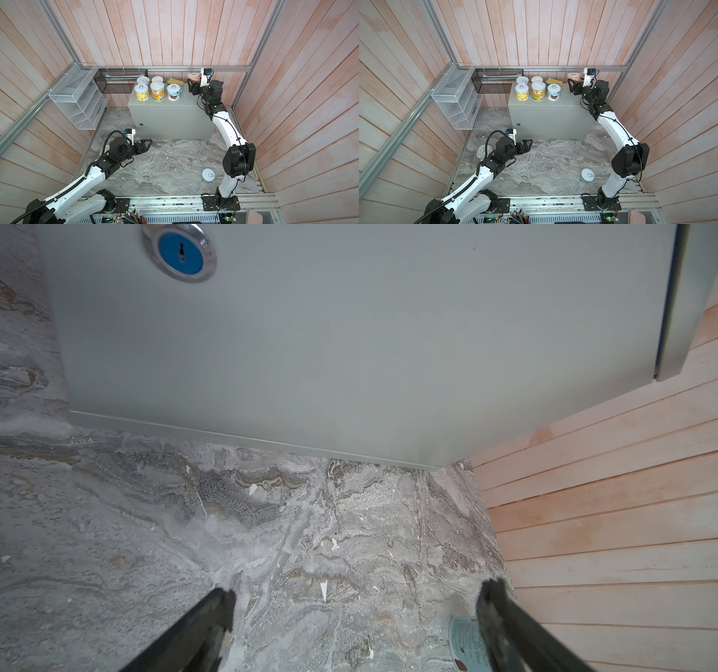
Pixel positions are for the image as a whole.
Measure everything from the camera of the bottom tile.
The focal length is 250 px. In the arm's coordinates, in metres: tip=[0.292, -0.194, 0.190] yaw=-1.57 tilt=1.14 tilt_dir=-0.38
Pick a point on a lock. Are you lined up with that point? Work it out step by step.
Lock: at (180, 247)
Going straight down, the gripper lands at: (214, 610)
Error right in the picture ≈ -0.091 m
Error up in the picture ≈ 0.118 m
Picture right, in the arm's axes = (cos(yaw), sin(yaw)) = (cos(-1.57), sin(-1.57)) = (0.001, -1.000)
Picture up, in the arm's axes = (-sin(yaw), cos(yaw)) = (1.000, 0.001)
Move = error right * picture right + error up * picture up = -0.091 * (0.001, -1.000) + 0.118 * (1.000, 0.001) = (0.118, 0.091) m
Goal = tip + move = (0.292, -0.194) + (0.118, 0.091) = (0.410, -0.103) m
Length of the move = sqrt(0.118^2 + 0.091^2) = 0.149 m
Lined up (within 0.02 m)? 0.149 >= 0.02, so no
